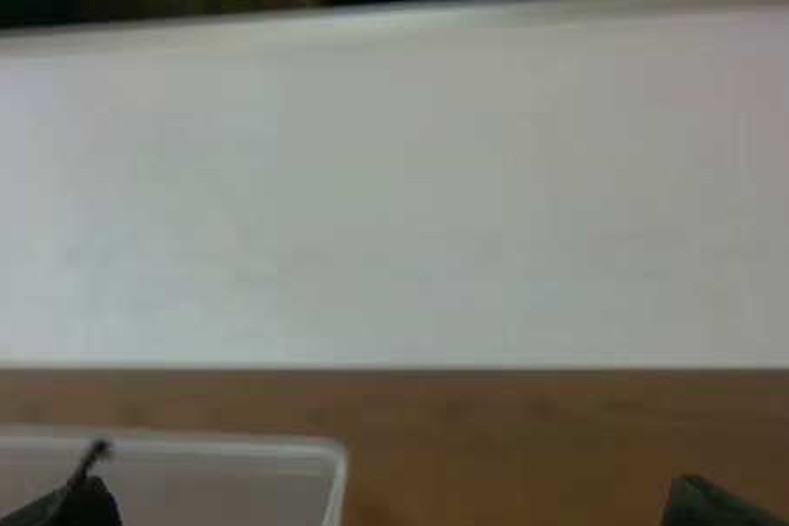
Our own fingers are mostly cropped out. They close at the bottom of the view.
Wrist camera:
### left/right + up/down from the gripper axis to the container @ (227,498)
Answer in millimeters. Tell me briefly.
You'd move 100 mm to the left and 181 mm down.

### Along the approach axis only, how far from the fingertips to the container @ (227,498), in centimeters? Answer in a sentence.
Along the tool axis, the container @ (227,498) sits beyond the tool tip by 20.3 cm.

